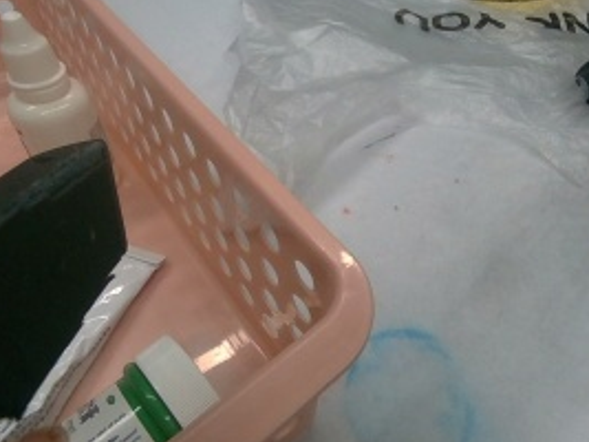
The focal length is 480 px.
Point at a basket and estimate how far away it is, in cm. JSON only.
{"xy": [259, 290], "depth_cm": 15.3}
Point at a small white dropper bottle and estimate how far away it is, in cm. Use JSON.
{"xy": [51, 111], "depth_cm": 18.2}
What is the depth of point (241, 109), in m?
0.270
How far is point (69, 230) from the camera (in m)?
0.070
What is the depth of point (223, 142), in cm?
13.1
